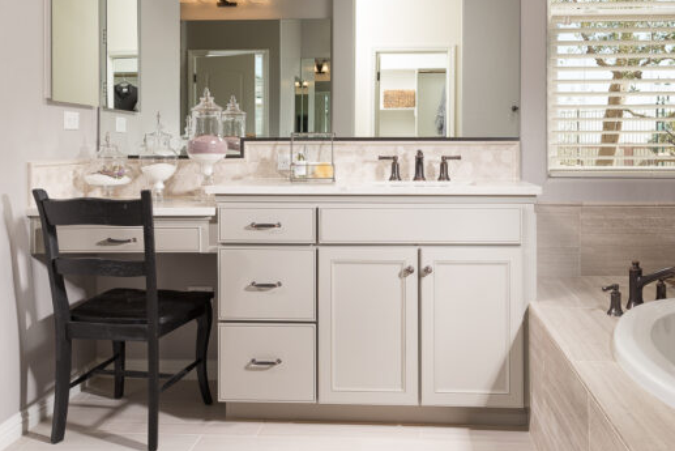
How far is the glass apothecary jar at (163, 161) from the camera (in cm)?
309.4
